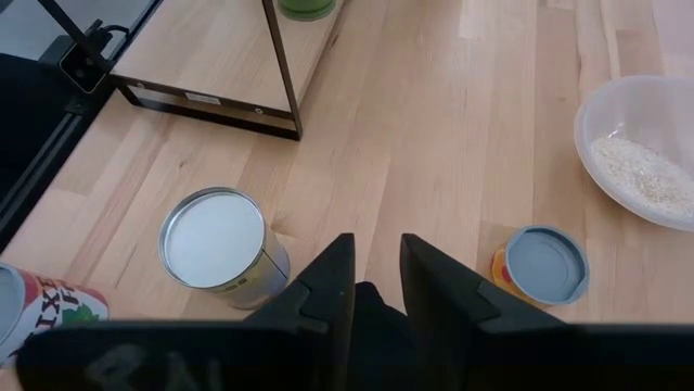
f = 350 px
<question>Tell me which of point 523,64 and point 476,343 sits nearer to the lens.</question>
<answer>point 476,343</answer>
<question>Using depth, how far is the pale-blue-topped can @ 541,264 from the white-topped can @ 214,239?</question>
<answer>0.248 metres</answer>
<question>i need the depth for the white-topped can @ 214,239</question>
<answer>0.227 metres</answer>
<question>how far away is the pale-blue-topped can @ 541,264 from the camera in this shot</question>
<answer>0.281 metres</answer>
<question>Give me the depth of point 241,54.</question>
<answer>0.361 metres</answer>
<question>Determine the distance from point 523,64 to point 331,363.</question>
<answer>0.444 metres</answer>
